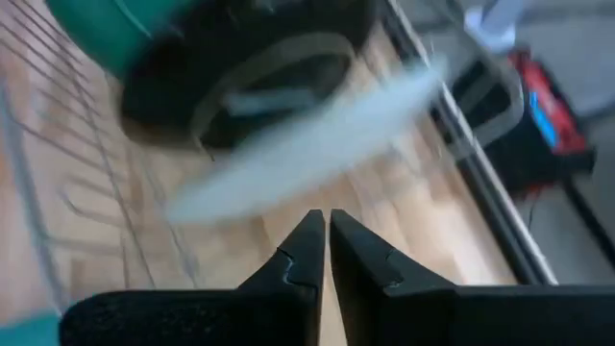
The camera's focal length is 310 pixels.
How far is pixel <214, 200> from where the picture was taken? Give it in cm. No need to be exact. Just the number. 15
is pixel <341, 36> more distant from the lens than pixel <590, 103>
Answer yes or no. No.
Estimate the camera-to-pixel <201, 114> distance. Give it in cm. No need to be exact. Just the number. 20
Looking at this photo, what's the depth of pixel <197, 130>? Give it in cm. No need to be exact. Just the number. 21
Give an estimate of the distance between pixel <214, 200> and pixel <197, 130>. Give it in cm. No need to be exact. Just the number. 7
